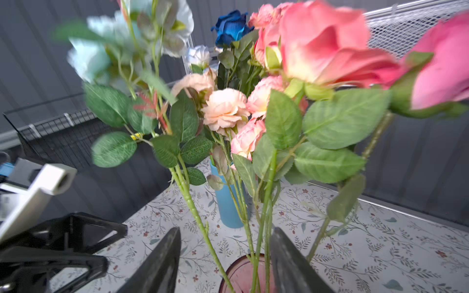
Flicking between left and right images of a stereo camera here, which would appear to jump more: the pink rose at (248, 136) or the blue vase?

the pink rose

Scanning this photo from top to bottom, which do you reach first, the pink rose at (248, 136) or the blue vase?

the pink rose

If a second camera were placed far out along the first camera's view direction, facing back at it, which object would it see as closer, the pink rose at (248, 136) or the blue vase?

the blue vase

